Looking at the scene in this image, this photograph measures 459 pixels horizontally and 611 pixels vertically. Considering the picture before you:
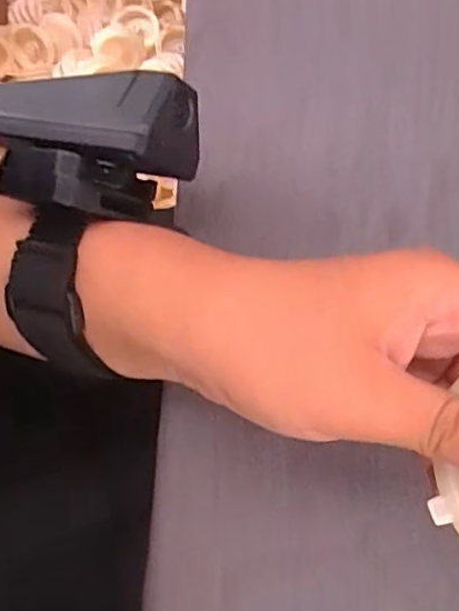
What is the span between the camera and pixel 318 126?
252 millimetres

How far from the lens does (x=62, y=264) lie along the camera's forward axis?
206 millimetres

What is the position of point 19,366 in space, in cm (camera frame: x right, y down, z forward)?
(-9.0, 2.6, 30.5)

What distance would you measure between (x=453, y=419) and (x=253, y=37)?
182mm

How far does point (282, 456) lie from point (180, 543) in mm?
48

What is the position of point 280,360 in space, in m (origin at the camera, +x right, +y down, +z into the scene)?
(0.014, 0.014, 0.168)

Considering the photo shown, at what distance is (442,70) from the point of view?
24.4cm

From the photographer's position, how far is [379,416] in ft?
0.541

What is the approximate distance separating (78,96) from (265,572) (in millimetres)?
175

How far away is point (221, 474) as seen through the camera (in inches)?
9.60

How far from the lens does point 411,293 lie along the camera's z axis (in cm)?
16.9

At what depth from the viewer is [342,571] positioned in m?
0.230

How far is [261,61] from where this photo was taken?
26.2 cm

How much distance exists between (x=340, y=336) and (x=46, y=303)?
0.098 meters

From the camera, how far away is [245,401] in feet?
0.584

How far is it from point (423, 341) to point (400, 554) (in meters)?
0.095

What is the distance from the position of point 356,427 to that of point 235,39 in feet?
0.581

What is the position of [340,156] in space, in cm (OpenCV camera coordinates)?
(4.6, -6.1, 24.7)
